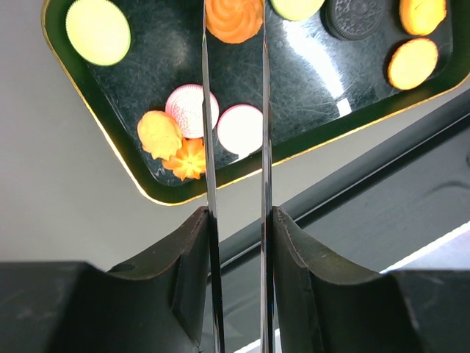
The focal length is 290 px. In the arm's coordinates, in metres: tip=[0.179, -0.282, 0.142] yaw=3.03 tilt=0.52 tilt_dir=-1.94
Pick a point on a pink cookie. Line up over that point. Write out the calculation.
Pink cookie: pixel (240, 130)
Where the gripper would land: (222, 148)
Error right in the picture ≈ 0.015 m
Error up in the picture ≈ 0.018 m
Picture right, in the arm's axes = (cos(yaw), sin(yaw)) = (cos(3.03), sin(3.03)) = (-0.994, 0.111)
Picture up, in the arm's axes = (-sin(yaw), cos(yaw)) = (-0.111, -0.994)
Move = error right × picture right + error up × picture up = 0.015 × (-0.994, 0.111) + 0.018 × (-0.111, -0.994) = (-0.017, -0.016) m
Goal = tip + move = (0.179, -0.282) + (-0.017, -0.016) = (0.162, -0.298) m
Distance to move = √((-0.017)² + (-0.016)²) = 0.023 m
Already lined up (within 0.02 m)? 0.023 ≥ 0.02, so no
